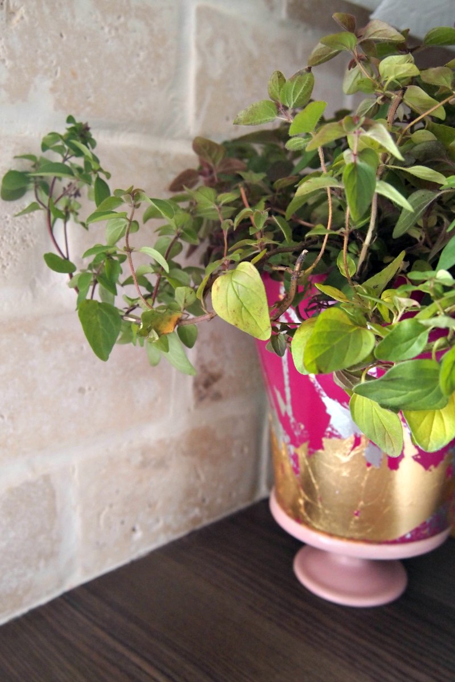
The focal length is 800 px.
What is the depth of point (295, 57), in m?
0.629
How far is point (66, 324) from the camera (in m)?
0.525
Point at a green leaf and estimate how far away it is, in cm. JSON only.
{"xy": [406, 386], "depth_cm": 33.5}
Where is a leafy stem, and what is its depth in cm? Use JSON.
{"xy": [130, 258], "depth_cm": 41.2}
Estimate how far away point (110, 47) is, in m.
0.510
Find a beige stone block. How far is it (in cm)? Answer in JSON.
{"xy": [166, 485], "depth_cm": 60.7}
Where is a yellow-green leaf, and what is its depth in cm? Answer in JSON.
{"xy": [243, 300], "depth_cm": 37.0}
